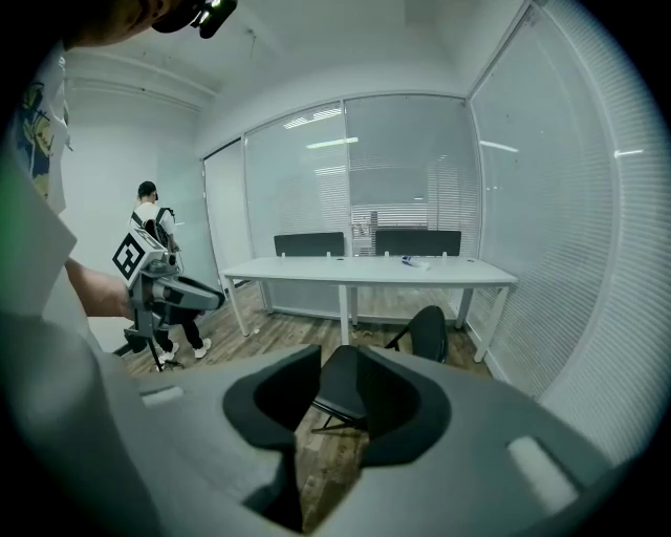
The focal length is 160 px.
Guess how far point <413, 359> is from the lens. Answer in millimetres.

83 millimetres

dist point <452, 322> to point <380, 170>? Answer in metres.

1.720 metres

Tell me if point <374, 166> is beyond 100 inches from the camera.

nope

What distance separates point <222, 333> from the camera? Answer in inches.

60.7 inches

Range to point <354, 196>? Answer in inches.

55.1 inches

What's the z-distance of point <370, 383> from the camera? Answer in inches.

3.6 inches

